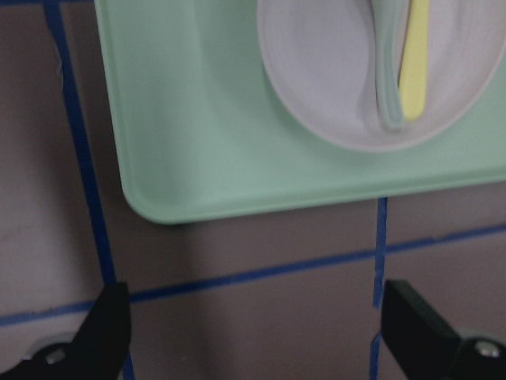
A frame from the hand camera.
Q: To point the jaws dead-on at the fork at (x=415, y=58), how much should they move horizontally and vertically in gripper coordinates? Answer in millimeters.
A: 122 to the right and 102 up
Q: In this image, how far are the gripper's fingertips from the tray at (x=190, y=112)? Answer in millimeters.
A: 160
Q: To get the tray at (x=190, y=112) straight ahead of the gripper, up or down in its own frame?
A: up
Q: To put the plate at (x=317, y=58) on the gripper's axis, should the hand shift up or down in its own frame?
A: up
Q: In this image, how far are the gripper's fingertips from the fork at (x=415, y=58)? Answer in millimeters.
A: 234
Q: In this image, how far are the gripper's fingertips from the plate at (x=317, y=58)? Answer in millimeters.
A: 195
